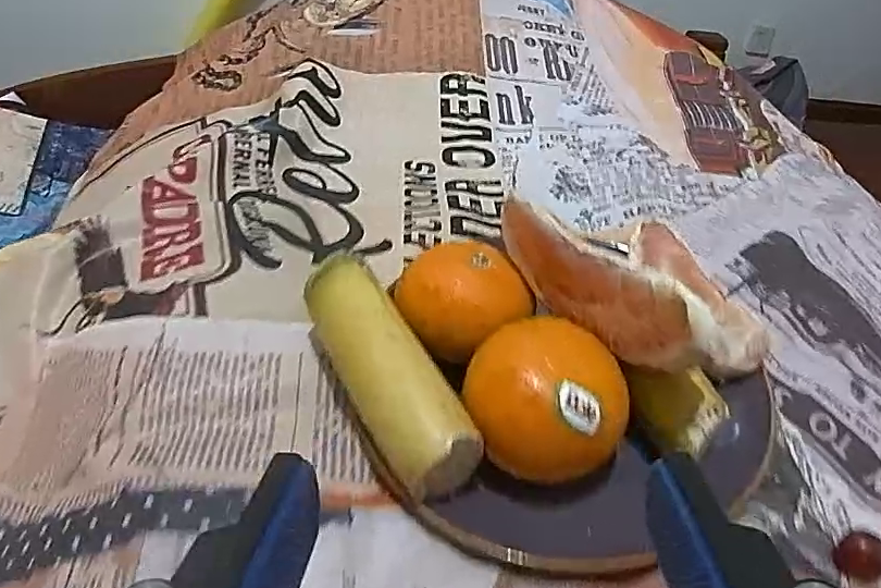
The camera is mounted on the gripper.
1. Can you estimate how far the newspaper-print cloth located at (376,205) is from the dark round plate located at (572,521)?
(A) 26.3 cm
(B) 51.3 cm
A
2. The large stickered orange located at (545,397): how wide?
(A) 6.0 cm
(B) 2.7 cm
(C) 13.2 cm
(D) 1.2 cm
A
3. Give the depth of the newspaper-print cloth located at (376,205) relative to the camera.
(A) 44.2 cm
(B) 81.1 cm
A
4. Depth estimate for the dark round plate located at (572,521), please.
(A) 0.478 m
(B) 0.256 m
B
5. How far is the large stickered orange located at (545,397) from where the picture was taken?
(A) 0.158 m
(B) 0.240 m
B
